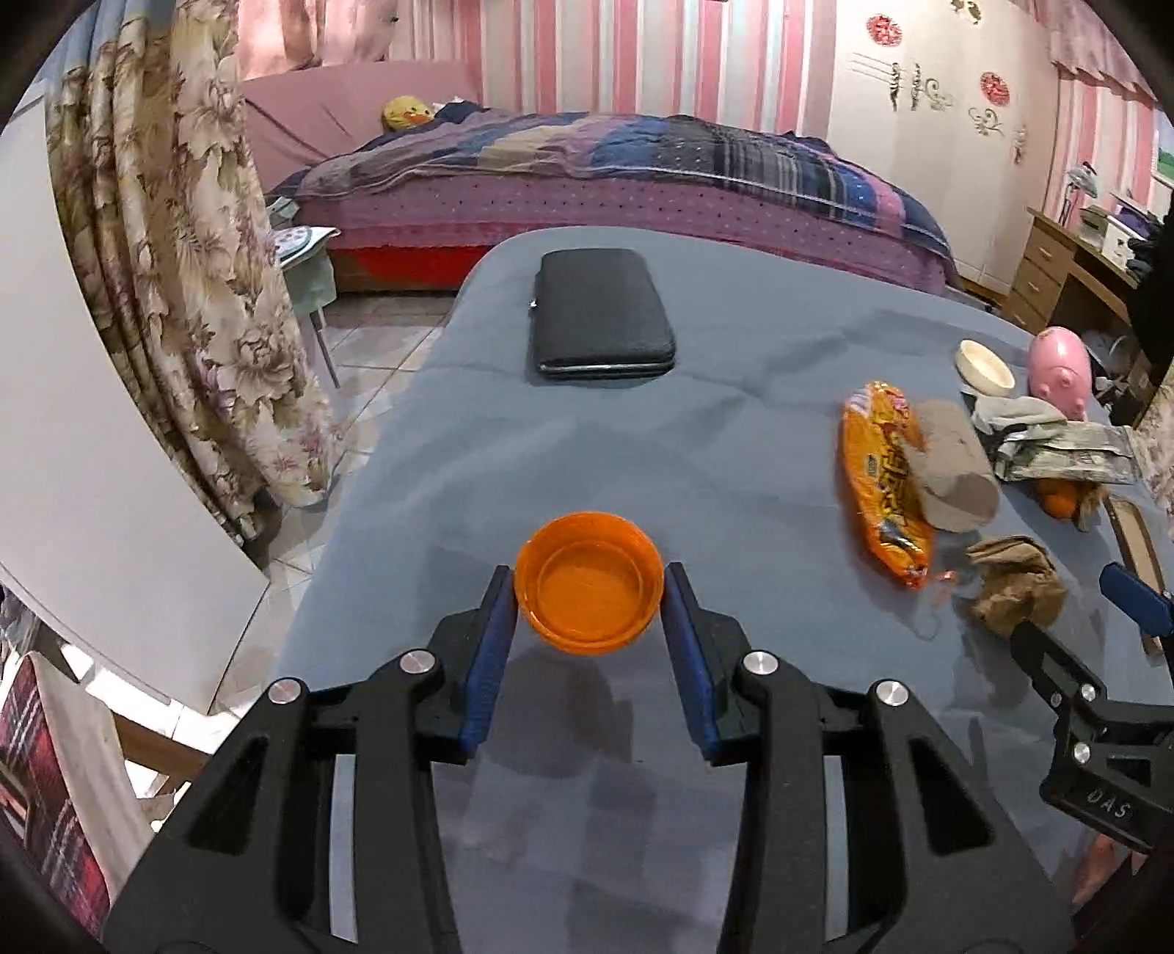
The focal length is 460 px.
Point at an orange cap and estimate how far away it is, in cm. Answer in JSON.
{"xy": [588, 577], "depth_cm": 11.8}
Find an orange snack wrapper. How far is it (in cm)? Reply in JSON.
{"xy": [878, 425], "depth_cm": 20.7}
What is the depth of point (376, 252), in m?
1.224
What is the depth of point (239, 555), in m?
0.573
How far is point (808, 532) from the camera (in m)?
0.174
